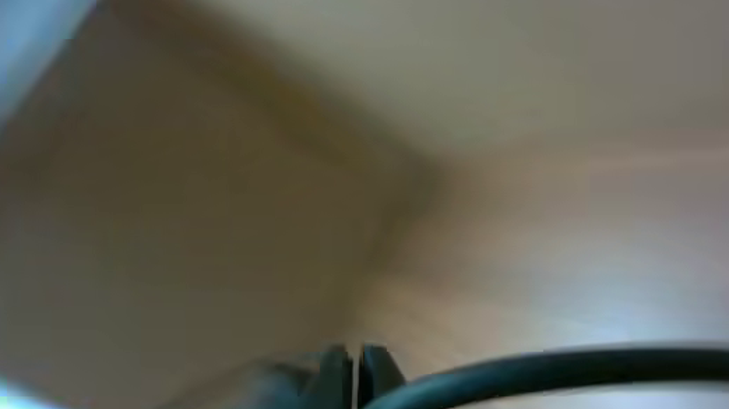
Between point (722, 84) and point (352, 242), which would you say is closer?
point (722, 84)

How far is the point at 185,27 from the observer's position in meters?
0.842

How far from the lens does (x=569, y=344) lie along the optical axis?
0.487 meters

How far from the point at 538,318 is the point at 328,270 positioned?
516 millimetres

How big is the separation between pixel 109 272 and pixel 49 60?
38.6 centimetres

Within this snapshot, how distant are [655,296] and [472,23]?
1.208 ft

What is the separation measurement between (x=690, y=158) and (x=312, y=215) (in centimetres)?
65.9

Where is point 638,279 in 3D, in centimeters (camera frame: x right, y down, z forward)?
(27.8, 7.6, 45.9)

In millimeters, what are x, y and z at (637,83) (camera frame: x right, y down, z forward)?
(316, -141, 521)

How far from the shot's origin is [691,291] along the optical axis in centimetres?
41.4

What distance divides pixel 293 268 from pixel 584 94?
0.622 meters

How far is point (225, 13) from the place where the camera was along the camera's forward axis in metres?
0.846

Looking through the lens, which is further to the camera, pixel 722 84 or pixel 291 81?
pixel 291 81

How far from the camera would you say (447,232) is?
77.6 centimetres

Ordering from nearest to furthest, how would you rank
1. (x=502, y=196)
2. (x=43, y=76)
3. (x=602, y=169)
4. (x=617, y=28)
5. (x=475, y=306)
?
(x=617, y=28), (x=602, y=169), (x=475, y=306), (x=502, y=196), (x=43, y=76)

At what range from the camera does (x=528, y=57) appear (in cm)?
57.1

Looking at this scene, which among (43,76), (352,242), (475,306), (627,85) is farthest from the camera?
(352,242)

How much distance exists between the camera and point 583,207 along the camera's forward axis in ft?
1.855

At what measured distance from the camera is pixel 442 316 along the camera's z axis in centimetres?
67.4

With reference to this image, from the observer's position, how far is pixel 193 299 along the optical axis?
867 millimetres

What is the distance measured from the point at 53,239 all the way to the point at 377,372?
0.893 m

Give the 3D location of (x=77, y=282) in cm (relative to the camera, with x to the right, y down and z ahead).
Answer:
(-51.2, 13.9, 79.9)

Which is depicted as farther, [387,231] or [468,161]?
[387,231]
